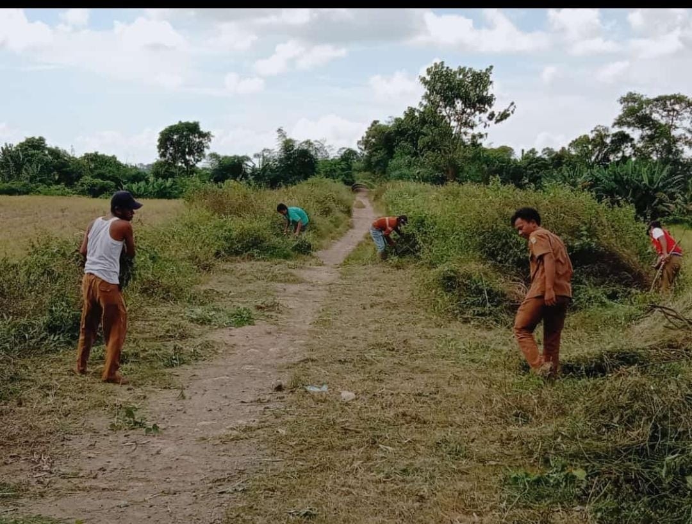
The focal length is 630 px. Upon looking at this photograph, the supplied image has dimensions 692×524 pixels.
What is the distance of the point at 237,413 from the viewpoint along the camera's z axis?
5.01m

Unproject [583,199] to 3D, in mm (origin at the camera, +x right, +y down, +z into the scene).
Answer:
(3782, -1000, 9969)

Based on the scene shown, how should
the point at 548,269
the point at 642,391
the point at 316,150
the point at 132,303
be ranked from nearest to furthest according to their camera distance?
the point at 642,391
the point at 548,269
the point at 132,303
the point at 316,150

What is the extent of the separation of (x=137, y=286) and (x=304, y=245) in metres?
6.60

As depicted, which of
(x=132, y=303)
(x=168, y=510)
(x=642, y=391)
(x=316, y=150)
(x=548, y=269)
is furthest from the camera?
(x=316, y=150)

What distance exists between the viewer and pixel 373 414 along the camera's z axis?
16.1 ft

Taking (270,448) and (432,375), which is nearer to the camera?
(270,448)

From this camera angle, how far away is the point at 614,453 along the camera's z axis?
3768mm

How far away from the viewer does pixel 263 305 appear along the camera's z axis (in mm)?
8867

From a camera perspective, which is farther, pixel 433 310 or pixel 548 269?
pixel 433 310

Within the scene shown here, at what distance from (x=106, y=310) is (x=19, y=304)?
5.82 feet

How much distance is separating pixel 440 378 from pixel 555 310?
3.99ft

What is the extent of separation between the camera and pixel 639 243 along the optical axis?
10.1 meters

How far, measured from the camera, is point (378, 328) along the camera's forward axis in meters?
7.80

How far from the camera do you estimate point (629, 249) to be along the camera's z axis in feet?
31.8

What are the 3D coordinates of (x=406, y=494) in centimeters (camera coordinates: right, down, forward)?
(35, 134, 362)

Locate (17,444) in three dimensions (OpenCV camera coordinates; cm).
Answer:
(-223, 124, 425)

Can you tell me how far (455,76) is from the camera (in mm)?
29750

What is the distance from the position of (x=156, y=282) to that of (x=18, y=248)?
188 inches

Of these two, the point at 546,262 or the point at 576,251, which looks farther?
the point at 576,251

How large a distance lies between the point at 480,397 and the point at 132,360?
11.1 ft

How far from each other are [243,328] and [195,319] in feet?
2.07

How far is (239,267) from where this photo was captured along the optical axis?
40.6ft
